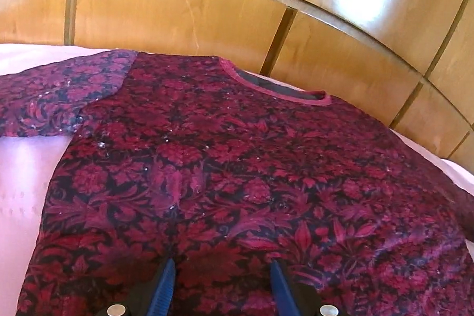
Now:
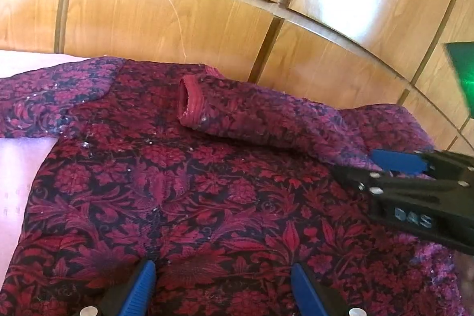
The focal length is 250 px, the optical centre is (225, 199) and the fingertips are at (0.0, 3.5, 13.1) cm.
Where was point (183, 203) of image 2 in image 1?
[200, 202]
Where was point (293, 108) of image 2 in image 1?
[306, 104]
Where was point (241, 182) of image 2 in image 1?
[256, 181]
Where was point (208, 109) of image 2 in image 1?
[223, 105]
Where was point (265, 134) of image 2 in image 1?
[280, 131]
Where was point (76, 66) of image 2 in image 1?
[88, 61]
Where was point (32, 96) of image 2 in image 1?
[44, 94]
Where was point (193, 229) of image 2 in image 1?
[210, 227]
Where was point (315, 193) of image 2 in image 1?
[328, 193]
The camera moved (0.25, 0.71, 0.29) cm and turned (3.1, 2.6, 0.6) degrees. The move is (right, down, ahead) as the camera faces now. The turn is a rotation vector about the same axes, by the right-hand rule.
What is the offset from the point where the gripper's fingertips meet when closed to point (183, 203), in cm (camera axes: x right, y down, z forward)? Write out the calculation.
Match in image 1: (200, 202)
Lens distortion: small
With the camera's turn undone = (200, 202) rotated by (-3.1, -2.6, -0.6) degrees = (189, 216)
Disparity in y = 216 - 203 = 13 px
Pixels from centre = 216 - 199 = 17 px
Depth = (focal length · move down - pixels from centre · move ahead) / disparity = (250 · 0.71 - 17 · 0.29) / 13 = (177.5 - 4.93) / 13 = 172.57 / 13 = 13.3 cm
Right of the camera = (x - centre x) · depth / focal length = (183 - 225) · 13.3 / 250 = -2.2 cm
Down from the camera = (y - centre y) · depth / focal length = (203 - 199) · 13.3 / 250 = 0.2 cm
Offset = (right, down, depth) - fingertips = (-2.2, 0.2, 13.3) - (0.0, 3.5, 13.1) = (-2.2, -3.3, 0.2) cm
Between the fingers? no
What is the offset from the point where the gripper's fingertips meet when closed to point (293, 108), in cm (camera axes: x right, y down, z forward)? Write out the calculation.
Match in image 1: (306, 104)
Lens distortion: too large to triangulate
Depth by eye ≈ 22.1 cm
Right of the camera ≈ 6.5 cm
Down from the camera ≈ -8.8 cm
Offset = (right, down, depth) - fingertips = (6.5, -8.8, 22.1) - (0.0, 3.5, 13.1) = (6.5, -12.3, 9.0) cm
Between the fingers? no
